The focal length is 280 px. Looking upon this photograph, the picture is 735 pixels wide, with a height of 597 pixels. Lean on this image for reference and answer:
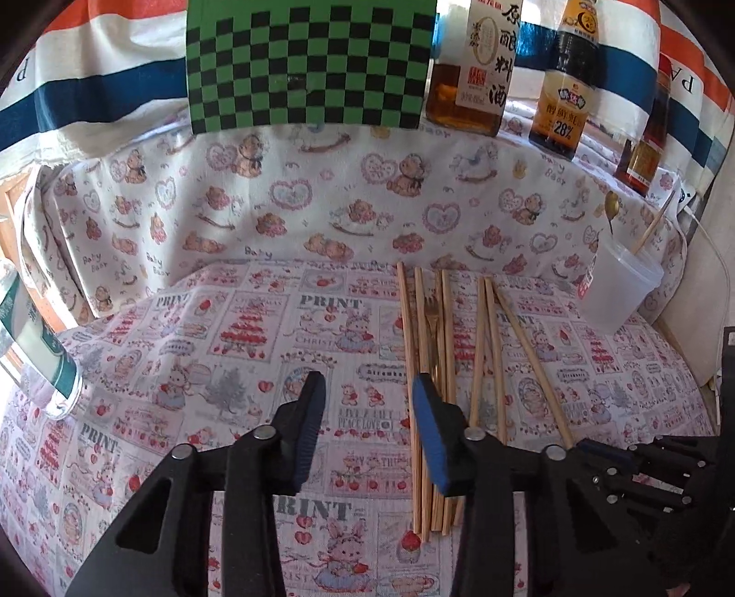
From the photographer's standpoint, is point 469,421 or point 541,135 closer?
point 469,421

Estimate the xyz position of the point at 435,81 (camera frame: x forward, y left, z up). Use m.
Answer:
(0.178, -0.059, 0.192)

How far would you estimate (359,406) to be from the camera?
17.7 cm

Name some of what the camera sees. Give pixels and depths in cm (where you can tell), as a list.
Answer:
- cup (620,290)
- small fork (431,317): 23.4 cm
- green checkered box (308,60)
- spray bottle (37,349)

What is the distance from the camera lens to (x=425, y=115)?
0.683ft

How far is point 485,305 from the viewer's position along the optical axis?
0.259m

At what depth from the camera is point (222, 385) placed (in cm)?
17.5

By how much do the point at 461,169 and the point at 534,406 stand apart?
202 mm

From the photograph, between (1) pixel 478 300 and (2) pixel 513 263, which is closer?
(1) pixel 478 300

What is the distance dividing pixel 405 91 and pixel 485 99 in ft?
0.283

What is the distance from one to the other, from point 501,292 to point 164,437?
32.7cm

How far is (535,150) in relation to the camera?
20.0cm

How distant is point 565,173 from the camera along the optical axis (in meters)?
0.203

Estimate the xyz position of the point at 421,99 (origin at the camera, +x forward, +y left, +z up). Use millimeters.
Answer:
(154, -38, 143)

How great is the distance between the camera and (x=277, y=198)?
21.9 centimetres

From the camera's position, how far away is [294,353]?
0.202 meters

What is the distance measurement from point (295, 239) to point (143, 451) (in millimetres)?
225

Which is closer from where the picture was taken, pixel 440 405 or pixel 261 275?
pixel 440 405
